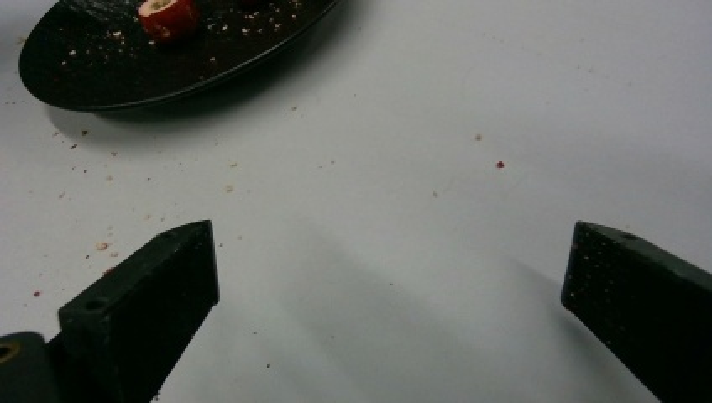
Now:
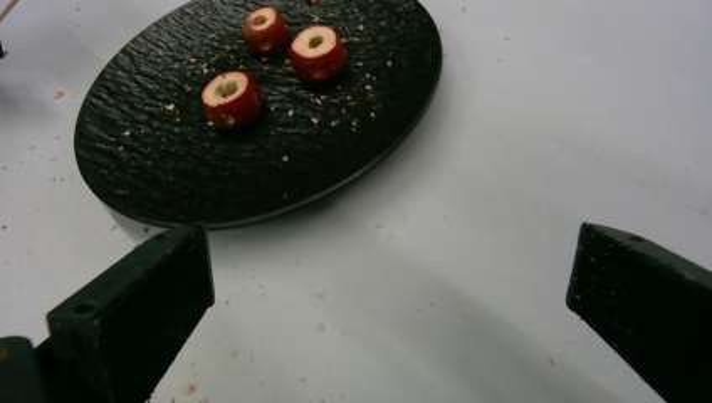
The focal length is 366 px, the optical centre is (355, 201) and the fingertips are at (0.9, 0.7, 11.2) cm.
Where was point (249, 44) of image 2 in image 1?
out of view
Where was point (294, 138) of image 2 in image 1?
[224, 45]
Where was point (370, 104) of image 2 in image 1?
[293, 10]
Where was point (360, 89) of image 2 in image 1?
[288, 2]
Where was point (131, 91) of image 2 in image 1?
[81, 22]
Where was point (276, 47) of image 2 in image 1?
out of view
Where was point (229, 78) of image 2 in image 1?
out of view
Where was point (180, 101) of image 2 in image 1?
[127, 29]
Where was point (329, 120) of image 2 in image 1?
[257, 28]
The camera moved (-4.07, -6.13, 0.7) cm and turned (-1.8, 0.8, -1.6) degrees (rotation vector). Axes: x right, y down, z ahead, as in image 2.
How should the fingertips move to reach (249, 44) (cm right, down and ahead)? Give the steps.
Same point in image 1: out of view, so can't triangulate
Depth ≈ 22.7 cm
Right of the camera = (x − centre x) × depth ÷ focal length = (249 − 355) × 22.7 ÷ 366 = -6.6 cm
Down from the camera = (y − centre y) × depth ÷ focal length = (44 − 201) × 22.7 ÷ 366 = -9.7 cm
From the fingertips = (right, down, depth) − fingertips = (-6.6, -9.7, 22.7) − (0.9, 0.7, 11.2) = (-7.5, -10.4, 11.5) cm
Between the fingers? no
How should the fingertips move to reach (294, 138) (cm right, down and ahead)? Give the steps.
Same point in image 1: (224, 45)
Lens distortion: small
With the camera's turn undone = (224, 45) rotated by (1.8, -0.8, 1.6) degrees = (221, 27)
Parallax in y = 27 − 138 = -111 px
Pixels from centre = 27 − 201 = -174 px
Depth = (focal length × move down − pixels from centre × move ahead) ÷ parallax = (366 × (-6.13) − (-174) × 0.7) ÷ (-111) = (-2243.58 − (-121.8)) ÷ (-111) = -2121.78 ÷ (-111) = 19.1 cm
Right of the camera = (x − centre x) × depth ÷ focal length = (294 − 355) × 19.1 ÷ 366 = -3.2 cm
Down from the camera = (y − centre y) × depth ÷ focal length = (138 − 201) × 19.1 ÷ 366 = -3.3 cm
From the fingertips = (right, down, depth) − fingertips = (-3.2, -3.3, 19.1) − (0.9, 0.7, 11.2) = (-4.1, -4.0, 7.9) cm
Between the fingers? no
